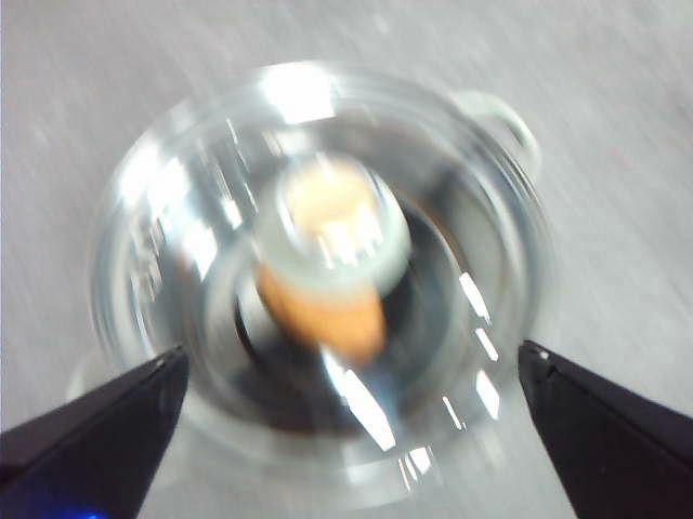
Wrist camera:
<question>What distance is the spot at (566, 212) from the camera at?</question>
<answer>17.2 inches</answer>
<question>What's the depth to the potato @ (325, 315)?</question>
<answer>10.9 inches</answer>
<question>Is the spot at (203, 321) in front of the spot at (569, 331), as seen from the camera?</question>
<answer>yes</answer>
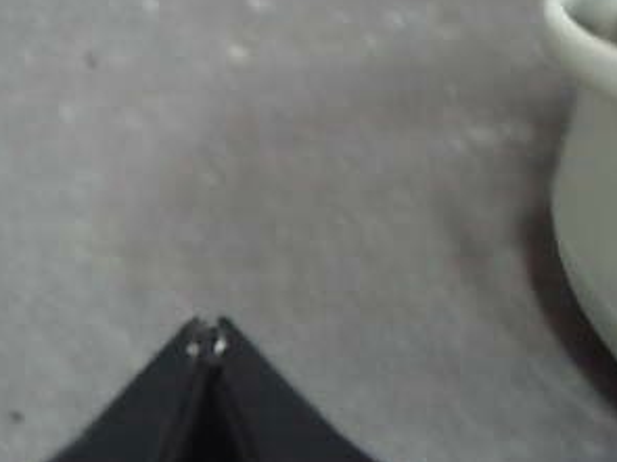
<question>What distance is the spot at (394, 381) from the camera at?</question>
<answer>12.1 inches</answer>
<question>What's the depth to the spot at (224, 134)?</question>
<answer>16.7 inches</answer>
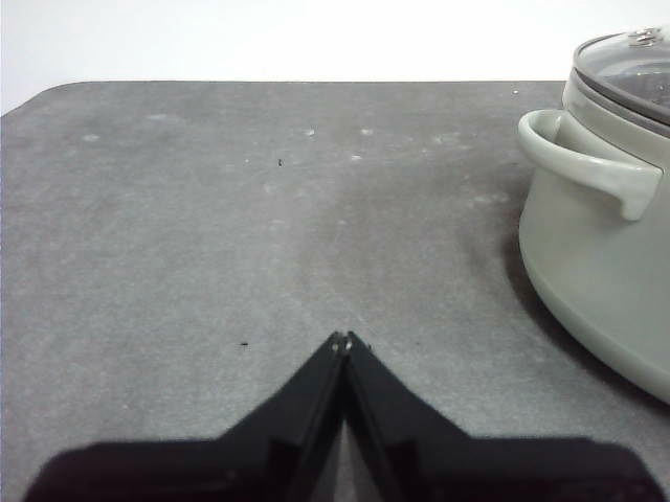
<question>What distance is the pot @ (601, 209) from the camera at?</question>
<answer>8.6 inches</answer>
<question>What's the depth to the spot at (79, 266)?</question>
<answer>13.1 inches</answer>
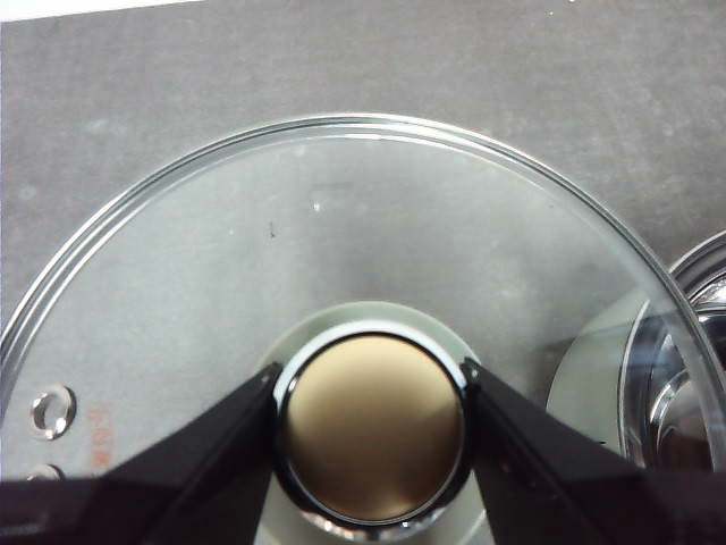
<question>What distance is the spot at (167, 408) from the camera at?</question>
<answer>15.2 inches</answer>
<question>What's the depth to the spot at (447, 76)?</question>
<answer>20.0 inches</answer>
